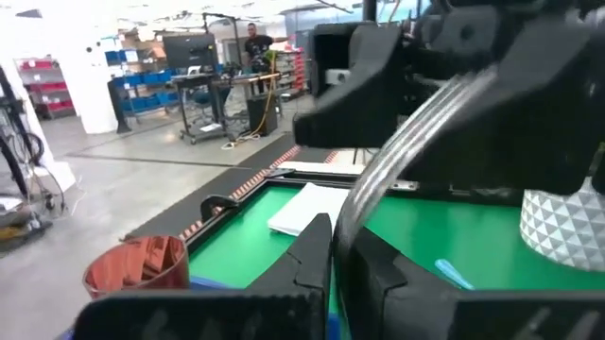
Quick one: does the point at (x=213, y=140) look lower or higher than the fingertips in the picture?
Higher
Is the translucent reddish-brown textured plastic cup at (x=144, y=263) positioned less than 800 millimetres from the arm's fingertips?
Yes
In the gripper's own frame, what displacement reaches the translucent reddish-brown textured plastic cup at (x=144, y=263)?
Left 195 millimetres, down 160 millimetres and forward 193 millimetres
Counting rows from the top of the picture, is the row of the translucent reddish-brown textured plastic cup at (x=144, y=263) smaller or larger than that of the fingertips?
Larger
